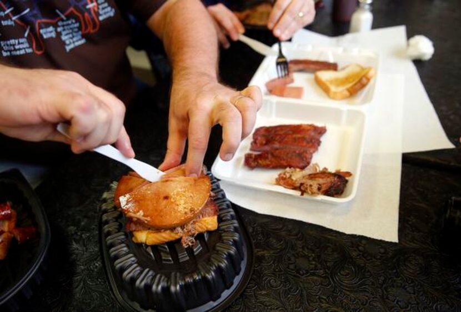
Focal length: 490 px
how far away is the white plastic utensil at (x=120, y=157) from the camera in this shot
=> 566 millimetres
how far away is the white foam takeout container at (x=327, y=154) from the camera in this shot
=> 749 millimetres
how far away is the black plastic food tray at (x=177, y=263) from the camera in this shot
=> 553 millimetres
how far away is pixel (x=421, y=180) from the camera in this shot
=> 686 millimetres
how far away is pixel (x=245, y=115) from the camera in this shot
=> 580 millimetres
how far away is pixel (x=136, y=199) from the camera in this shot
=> 577 millimetres
